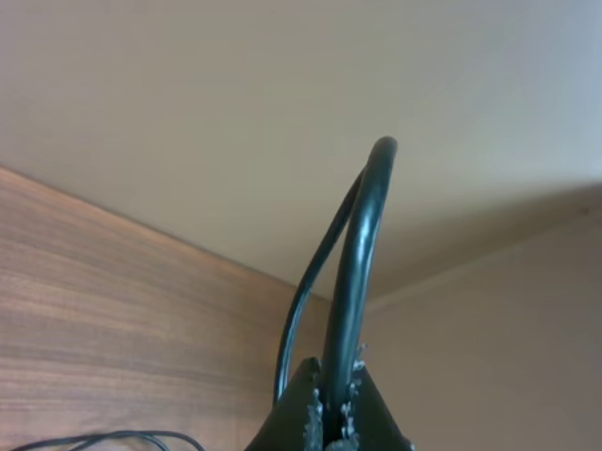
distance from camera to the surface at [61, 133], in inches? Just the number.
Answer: 20.9
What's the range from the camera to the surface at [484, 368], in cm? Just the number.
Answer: 91.6
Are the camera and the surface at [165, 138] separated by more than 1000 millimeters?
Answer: No
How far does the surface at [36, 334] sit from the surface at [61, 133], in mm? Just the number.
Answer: 235
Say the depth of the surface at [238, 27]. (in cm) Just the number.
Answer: 45.2
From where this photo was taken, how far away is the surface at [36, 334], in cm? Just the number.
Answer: 50.2
